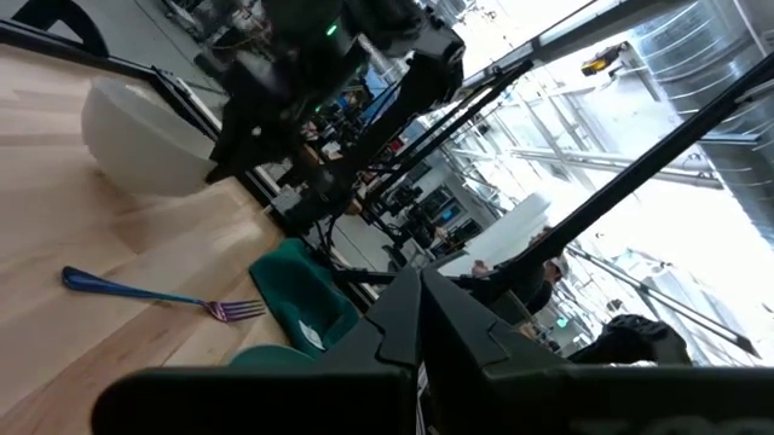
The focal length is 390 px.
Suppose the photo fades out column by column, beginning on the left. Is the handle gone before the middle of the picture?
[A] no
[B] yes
[B] yes

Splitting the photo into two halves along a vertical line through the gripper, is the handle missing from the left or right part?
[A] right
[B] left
[A] right

